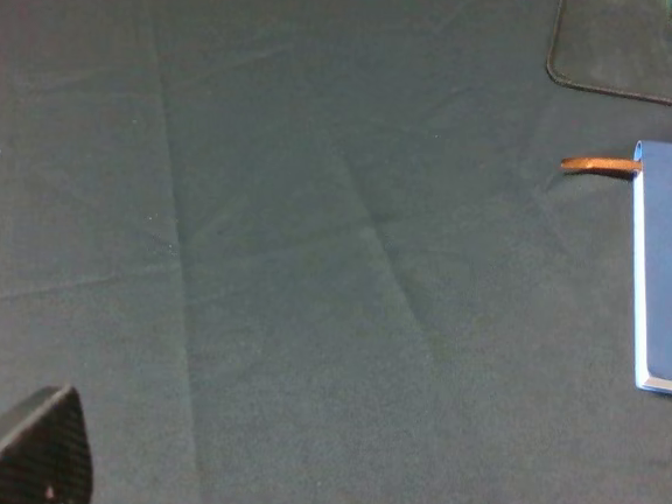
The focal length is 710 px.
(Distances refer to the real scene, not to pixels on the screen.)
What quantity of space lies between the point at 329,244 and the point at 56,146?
18.7cm

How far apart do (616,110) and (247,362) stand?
287mm

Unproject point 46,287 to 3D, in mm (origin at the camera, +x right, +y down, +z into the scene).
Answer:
(-161, 20, 400)

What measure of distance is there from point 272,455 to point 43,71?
0.310 meters

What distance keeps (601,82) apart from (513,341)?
0.674 ft

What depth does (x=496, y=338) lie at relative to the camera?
0.376 m

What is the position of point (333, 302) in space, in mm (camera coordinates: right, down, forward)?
(-2, 28, 390)

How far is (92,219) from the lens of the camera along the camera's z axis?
0.423 metres

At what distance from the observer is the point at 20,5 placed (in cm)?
52.1

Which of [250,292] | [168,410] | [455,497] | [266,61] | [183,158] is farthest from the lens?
[266,61]

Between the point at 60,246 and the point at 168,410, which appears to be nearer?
the point at 168,410

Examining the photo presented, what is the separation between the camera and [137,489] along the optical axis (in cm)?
33.9

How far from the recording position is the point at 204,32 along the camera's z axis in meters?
0.504

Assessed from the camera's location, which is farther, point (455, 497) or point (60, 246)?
point (60, 246)

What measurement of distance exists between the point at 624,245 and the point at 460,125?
127 millimetres

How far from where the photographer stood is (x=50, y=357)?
37.7 centimetres

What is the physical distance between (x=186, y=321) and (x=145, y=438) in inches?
2.55

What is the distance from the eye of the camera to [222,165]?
1.453 feet

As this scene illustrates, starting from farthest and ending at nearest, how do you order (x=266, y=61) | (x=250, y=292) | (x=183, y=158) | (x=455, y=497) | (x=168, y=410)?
(x=266, y=61)
(x=183, y=158)
(x=250, y=292)
(x=168, y=410)
(x=455, y=497)

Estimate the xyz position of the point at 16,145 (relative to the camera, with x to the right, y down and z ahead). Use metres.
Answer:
(-0.200, -0.067, 0.454)

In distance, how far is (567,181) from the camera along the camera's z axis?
0.430 m

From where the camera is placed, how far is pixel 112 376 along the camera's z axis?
0.370 meters

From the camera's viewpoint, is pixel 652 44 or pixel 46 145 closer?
pixel 46 145
